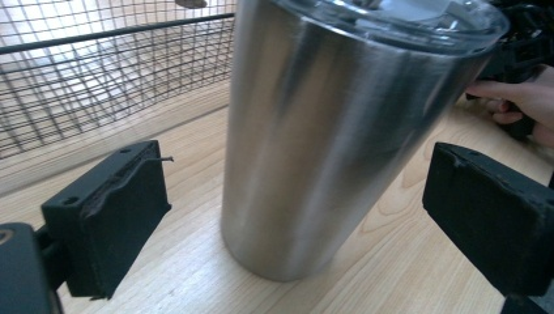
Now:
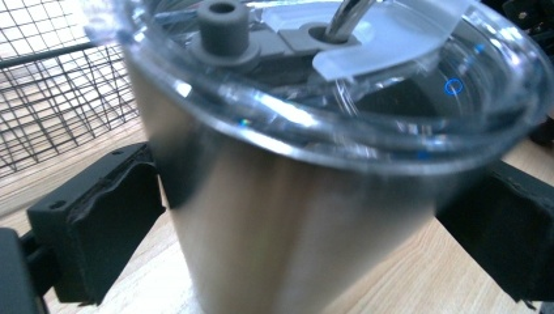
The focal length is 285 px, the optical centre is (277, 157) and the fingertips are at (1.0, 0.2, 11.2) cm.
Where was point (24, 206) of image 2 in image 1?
[29, 183]
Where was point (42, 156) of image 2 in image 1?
[47, 140]
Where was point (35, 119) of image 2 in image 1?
[42, 108]
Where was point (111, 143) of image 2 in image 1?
[115, 133]
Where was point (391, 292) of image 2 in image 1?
[392, 249]
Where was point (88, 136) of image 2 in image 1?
[93, 125]
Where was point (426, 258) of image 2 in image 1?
[420, 225]
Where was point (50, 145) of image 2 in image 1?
[56, 131]
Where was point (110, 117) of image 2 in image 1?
[115, 109]
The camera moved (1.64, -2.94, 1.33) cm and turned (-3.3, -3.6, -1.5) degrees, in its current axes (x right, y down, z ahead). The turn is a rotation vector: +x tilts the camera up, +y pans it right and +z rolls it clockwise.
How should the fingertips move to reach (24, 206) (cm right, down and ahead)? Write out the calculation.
Match in image 1: (29, 183)
Lens distortion: small
Without the rotation = (29, 183) rotated by (3.3, 3.6, 1.5) degrees = (59, 160)
Parallax in y = 160 − 206 = -46 px
Pixels from centre = 160 − 157 = 3 px
Depth = (focal length × move down − pixels from centre × move ahead) ÷ parallax = (285 × (-2.94) − 3 × 1.33) ÷ (-46) = (-837.9 − 3.99) ÷ (-46) = -841.89 ÷ (-46) = 18.3 cm
Right of the camera ≈ -16.5 cm
Down from the camera ≈ 3.2 cm
Offset = (right, down, depth) − fingertips = (-16.5, 3.2, 18.3) − (1.0, 0.2, 11.2) = (-17.5, 3.0, 7.1) cm
Between the fingers? no
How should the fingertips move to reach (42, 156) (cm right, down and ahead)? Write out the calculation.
Match in image 1: (47, 140)
Lens distortion: small
Without the rotation = (47, 140) rotated by (3.3, 3.6, 1.5) degrees = (75, 119)
Parallax in y = 119 − 156 = -37 px
Pixels from centre = 119 − 157 = -38 px
Depth = (focal length × move down − pixels from centre × move ahead) ÷ parallax = (285 × (-2.94) − (-38) × 1.33) ÷ (-37) = (-837.9 − (-50.54)) ÷ (-37) = -787.36 ÷ (-37) = 21.3 cm
Right of the camera ≈ -17.8 cm
Down from the camera ≈ -0.1 cm
Offset = (right, down, depth) − fingertips = (-17.8, -0.1, 21.3) − (1.0, 0.2, 11.2) = (-18.8, -0.3, 10.1) cm
Between the fingers? no
